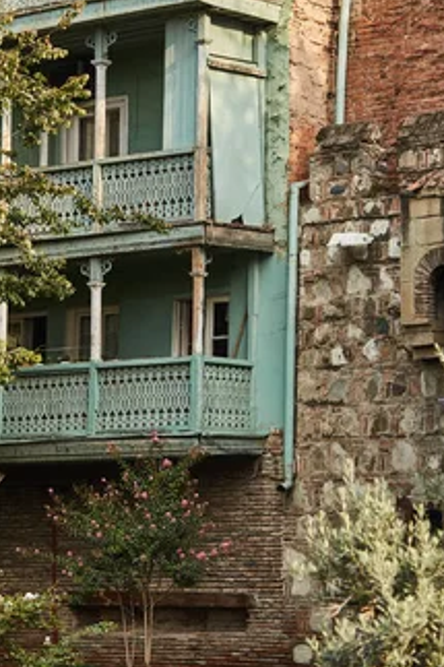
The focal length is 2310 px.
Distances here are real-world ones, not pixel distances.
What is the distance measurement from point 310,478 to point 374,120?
180 inches

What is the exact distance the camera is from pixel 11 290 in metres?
25.6

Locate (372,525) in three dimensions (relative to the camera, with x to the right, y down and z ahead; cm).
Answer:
(75, 95, 1146)

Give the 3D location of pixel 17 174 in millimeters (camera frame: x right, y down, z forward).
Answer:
(-2226, -1731, 25060)

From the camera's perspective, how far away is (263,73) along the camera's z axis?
2889 cm

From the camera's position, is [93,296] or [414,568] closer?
[414,568]

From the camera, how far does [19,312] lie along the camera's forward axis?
31.7 metres

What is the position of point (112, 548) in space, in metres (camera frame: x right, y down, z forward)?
(-1.18, 2.32, 24.96)

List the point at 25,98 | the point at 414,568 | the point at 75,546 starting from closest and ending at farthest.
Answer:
1. the point at 414,568
2. the point at 25,98
3. the point at 75,546

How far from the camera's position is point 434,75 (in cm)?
2862

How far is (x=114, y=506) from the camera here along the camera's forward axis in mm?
25546

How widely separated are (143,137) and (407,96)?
146 inches

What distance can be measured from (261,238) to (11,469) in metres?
4.80

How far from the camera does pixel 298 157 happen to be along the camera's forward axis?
28.7 m

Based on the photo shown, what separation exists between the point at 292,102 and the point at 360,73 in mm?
1081

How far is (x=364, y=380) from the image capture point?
27410 millimetres

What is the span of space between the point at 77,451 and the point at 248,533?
2.36m

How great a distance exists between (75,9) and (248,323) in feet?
15.1

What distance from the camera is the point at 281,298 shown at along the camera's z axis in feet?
93.8

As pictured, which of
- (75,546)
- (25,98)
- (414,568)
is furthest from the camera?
(75,546)

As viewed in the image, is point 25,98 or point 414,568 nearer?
point 414,568

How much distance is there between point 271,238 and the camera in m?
28.6

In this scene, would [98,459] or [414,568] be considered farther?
[98,459]
